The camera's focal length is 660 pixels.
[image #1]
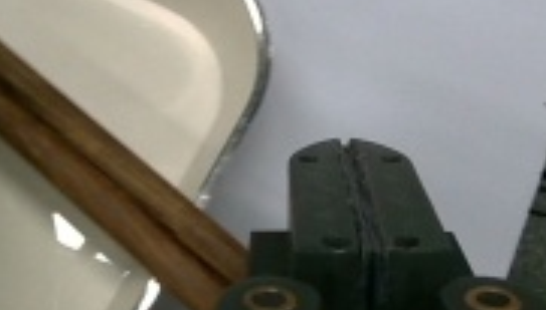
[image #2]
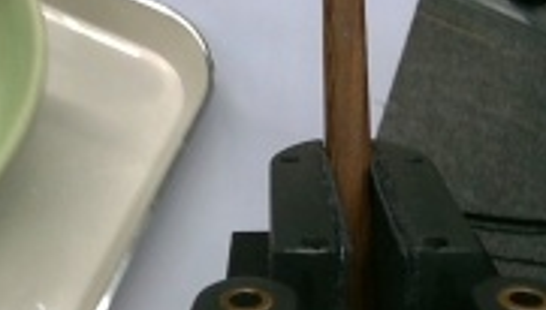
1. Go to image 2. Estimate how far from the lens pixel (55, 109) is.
~0.223 meters.
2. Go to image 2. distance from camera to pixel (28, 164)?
~0.211 meters.
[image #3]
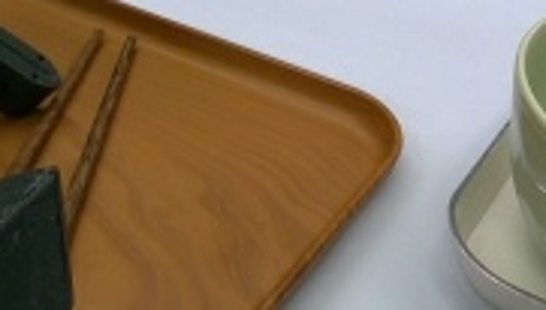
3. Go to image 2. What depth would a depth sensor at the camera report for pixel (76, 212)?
~0.207 meters.
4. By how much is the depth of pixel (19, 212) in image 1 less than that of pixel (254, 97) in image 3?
0.154 meters.
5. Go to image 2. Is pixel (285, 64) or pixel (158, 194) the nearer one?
Pixel (158, 194).
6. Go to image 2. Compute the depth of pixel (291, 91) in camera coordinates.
~0.248 meters.
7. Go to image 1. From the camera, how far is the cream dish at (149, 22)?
~0.146 meters.
